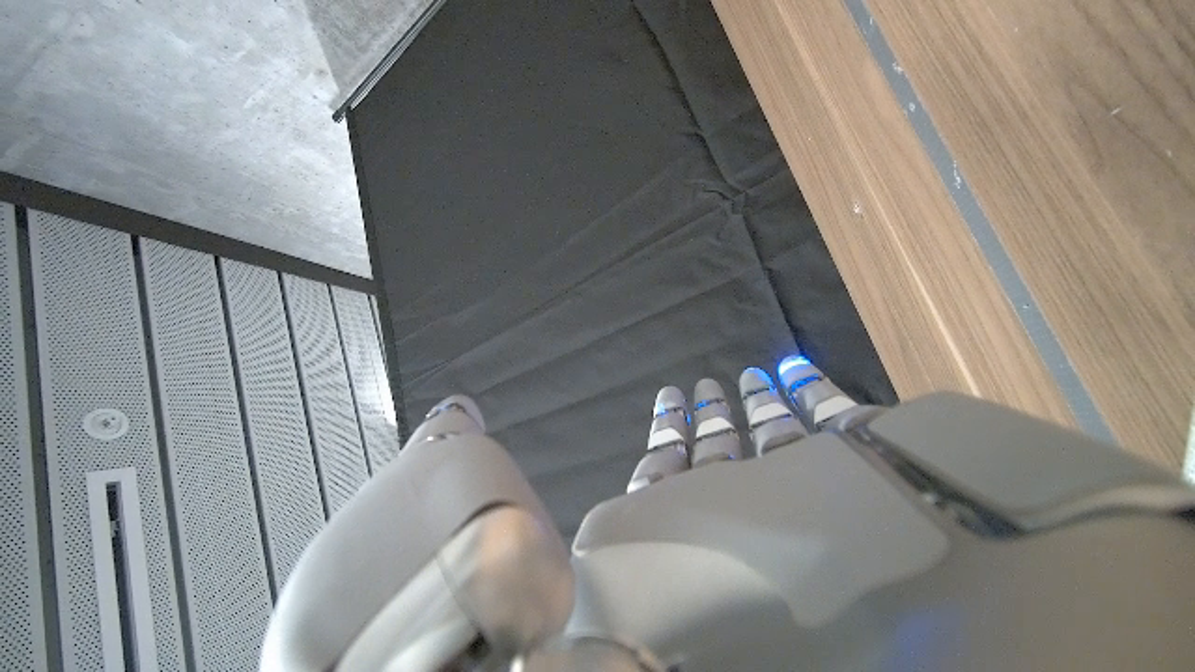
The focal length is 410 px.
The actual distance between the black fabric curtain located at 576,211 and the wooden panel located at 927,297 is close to 57.2 cm.
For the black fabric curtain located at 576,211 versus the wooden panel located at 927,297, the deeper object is the black fabric curtain.
